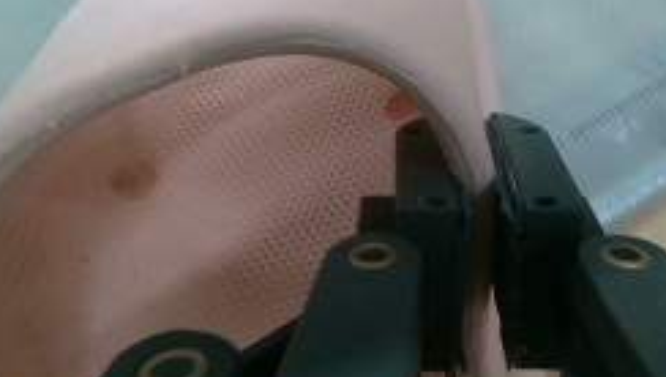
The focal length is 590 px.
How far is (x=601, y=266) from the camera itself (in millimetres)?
69

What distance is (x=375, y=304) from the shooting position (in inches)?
2.64

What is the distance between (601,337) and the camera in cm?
6.3

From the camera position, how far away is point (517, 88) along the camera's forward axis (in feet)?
0.554

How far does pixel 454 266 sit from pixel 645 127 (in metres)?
0.106

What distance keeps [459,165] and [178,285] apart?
3.24 inches

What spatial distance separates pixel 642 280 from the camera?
6.5 cm

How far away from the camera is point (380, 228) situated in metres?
0.088

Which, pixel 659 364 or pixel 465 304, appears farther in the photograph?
pixel 465 304

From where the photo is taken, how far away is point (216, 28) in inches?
3.18

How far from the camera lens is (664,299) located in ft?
0.202

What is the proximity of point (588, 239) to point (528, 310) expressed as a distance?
1.3 centimetres

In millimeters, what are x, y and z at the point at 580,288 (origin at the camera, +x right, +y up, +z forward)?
(31, -13, 71)

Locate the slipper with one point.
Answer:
[189,121]

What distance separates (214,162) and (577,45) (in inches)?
4.39

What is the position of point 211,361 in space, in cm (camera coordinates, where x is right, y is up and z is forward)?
(-1.2, -1.8, 6.5)

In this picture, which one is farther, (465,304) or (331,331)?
(465,304)

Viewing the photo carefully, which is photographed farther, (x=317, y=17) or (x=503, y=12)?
(x=503, y=12)
